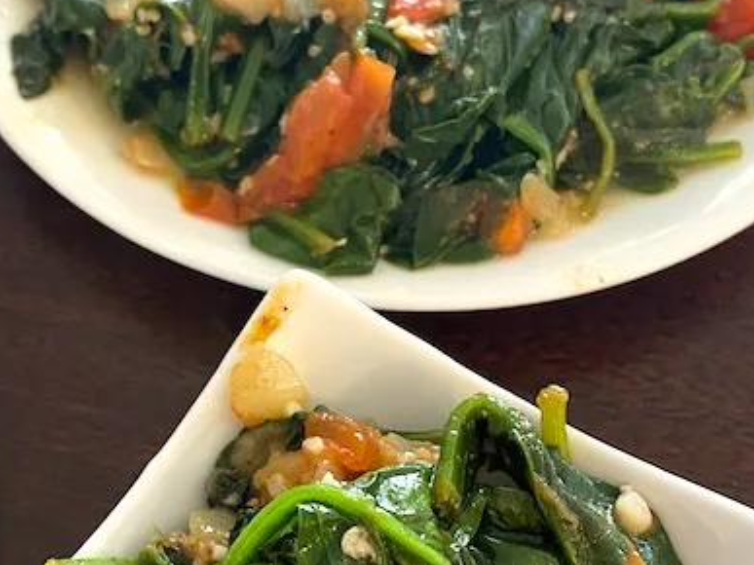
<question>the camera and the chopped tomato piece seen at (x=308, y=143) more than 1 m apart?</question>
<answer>No.</answer>
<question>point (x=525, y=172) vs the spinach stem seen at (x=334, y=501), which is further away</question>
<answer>Point (x=525, y=172).</answer>
